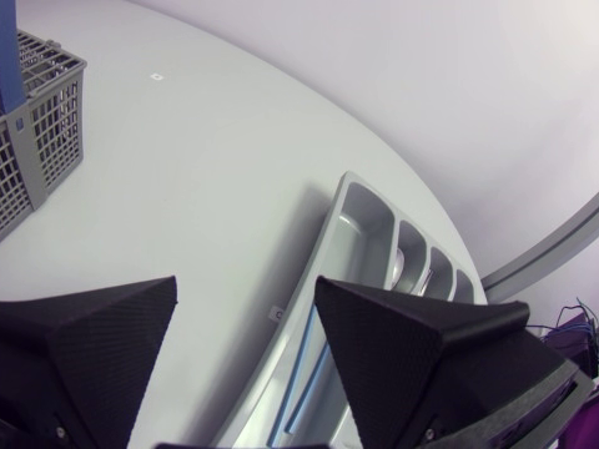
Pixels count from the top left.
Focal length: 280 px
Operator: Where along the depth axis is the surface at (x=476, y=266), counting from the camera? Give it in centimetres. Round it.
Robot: Looks like 81 cm.
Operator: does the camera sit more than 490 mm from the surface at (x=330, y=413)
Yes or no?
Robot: no
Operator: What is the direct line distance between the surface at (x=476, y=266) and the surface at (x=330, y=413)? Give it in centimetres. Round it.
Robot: approx 83 cm
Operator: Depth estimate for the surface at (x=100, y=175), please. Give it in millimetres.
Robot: Roughly 231 mm from the viewpoint.
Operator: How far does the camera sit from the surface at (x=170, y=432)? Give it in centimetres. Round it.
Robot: Estimated at 16 cm.
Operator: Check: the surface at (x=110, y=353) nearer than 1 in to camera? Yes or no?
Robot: no
